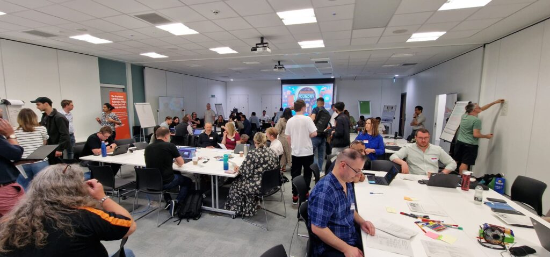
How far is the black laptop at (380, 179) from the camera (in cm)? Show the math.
Endpoints: (368, 182), (399, 170)
Real size ≈ 39.4 cm
Size in pixels = √((399 − 368)² + (182 − 170)²) = 33 px
Focal length ≈ 230 px
Distance = focal length × real size ÷ size in pixels = 230 × 39.4 ÷ 33 = 274.6 cm
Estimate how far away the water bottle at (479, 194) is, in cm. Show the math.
Endpoints: (479, 185), (477, 203)
Real size ≈ 17.2 cm
Size in pixels = √((479 − 477)² + (203 − 185)²) = 18 px
Distance = focal length × real size ÷ size in pixels = 230 × 17.2 ÷ 18 = 219.8 cm
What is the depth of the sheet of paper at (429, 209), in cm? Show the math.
Endpoints: (408, 206), (445, 211)
Real size ≈ 34.0 cm
Size in pixels = √((445 − 408)² + (211 − 206)²) = 37 px
Distance = focal length × real size ÷ size in pixels = 230 × 34.0 ÷ 37 = 211.4 cm
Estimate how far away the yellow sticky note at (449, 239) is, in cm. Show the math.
Endpoints: (440, 236), (455, 241)
Real size ≈ 11.0 cm
Size in pixels = √((455 − 440)² + (241 − 236)²) = 16 px
Distance = focal length × real size ÷ size in pixels = 230 × 11.0 ÷ 16 = 158.1 cm
